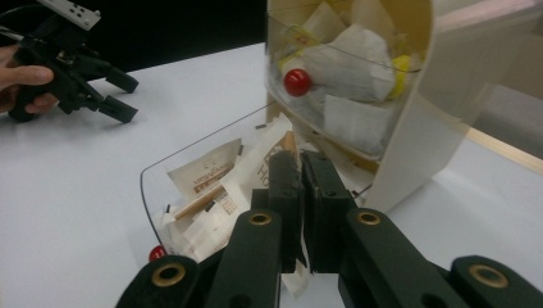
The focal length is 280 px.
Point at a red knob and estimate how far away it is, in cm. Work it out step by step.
Position in the image: (297, 81)
Edge pixels: (286, 73), (305, 92)
Apparent span = √((305 - 286)² + (92 - 73)²) = 27 px
Actual span ≈ 1.6 cm
Depth = focal length × actual span / apparent span = 280 × 1.6 / 27 = 16.6 cm
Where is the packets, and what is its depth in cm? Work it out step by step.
Position in the image: (211, 173)
Edge pixels: (177, 187), (235, 158)
Apparent span = √((235 - 177)² + (187 - 158)²) = 65 px
Actual span ≈ 5.6 cm
Depth = focal length × actual span / apparent span = 280 × 5.6 / 65 = 24.1 cm
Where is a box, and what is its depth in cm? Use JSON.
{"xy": [442, 96], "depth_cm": 16.7}
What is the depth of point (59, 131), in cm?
33.6
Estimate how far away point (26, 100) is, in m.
0.327
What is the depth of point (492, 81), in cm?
21.7
